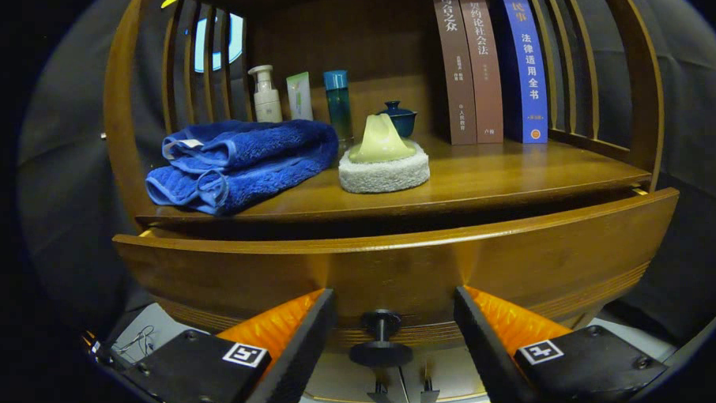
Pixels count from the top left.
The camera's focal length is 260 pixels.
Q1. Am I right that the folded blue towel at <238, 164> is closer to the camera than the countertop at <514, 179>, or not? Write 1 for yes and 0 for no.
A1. 0

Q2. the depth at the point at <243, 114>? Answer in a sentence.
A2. It's about 44.5 cm away.

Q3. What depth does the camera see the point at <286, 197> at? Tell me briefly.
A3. 20.8 cm, roughly.

